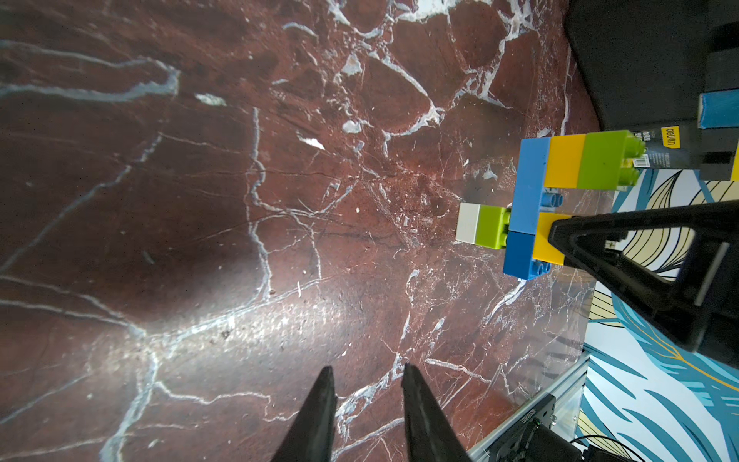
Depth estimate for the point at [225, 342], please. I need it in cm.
13.4 centimeters
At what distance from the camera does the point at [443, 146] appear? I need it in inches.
8.1 inches
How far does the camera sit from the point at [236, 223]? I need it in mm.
128 millimeters
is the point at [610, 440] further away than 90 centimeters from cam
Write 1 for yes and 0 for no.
0
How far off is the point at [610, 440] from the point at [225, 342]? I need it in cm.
83.2 centimeters
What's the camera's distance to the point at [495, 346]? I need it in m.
0.312 meters
